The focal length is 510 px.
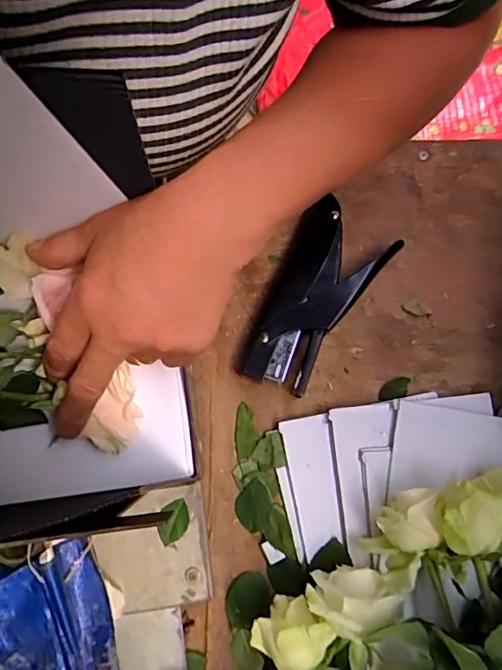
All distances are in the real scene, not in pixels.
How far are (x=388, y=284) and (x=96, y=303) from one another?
242 mm

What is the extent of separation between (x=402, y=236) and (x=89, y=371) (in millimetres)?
277

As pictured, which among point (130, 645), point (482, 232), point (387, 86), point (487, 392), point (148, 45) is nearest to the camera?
point (148, 45)

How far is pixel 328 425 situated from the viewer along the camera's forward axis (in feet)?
1.225

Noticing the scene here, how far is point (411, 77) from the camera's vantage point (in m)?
0.289

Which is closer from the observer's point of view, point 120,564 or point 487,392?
point 120,564

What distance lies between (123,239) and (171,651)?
270 mm

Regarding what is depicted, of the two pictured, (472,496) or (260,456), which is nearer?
(472,496)

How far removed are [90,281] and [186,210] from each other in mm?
58

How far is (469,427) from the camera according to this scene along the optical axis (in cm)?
36.7

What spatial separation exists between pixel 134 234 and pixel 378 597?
0.258 m

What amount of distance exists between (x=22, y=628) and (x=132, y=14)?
0.329m

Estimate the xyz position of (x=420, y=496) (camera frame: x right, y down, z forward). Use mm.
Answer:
(110, 104, 330)

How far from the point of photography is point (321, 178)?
0.279 meters

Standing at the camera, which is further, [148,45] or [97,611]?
[97,611]

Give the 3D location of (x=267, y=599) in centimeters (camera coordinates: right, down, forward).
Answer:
(1.2, 18.5, 35.7)

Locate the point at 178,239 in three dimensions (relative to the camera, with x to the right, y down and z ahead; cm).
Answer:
(-3.6, -4.7, 25.1)

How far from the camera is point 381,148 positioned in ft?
1.004

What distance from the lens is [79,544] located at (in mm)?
312

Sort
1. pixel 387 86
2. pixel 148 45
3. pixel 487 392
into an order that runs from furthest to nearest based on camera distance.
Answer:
1. pixel 487 392
2. pixel 387 86
3. pixel 148 45

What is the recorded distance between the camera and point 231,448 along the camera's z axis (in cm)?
38.2

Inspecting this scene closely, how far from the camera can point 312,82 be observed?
294 mm

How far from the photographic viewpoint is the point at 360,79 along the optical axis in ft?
0.927
